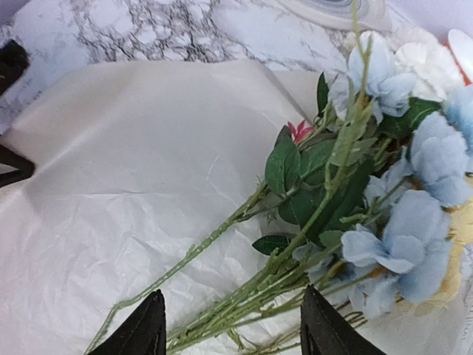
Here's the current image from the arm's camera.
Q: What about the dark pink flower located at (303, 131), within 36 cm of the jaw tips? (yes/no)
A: yes
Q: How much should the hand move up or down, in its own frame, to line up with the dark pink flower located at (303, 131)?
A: 2.5 cm up
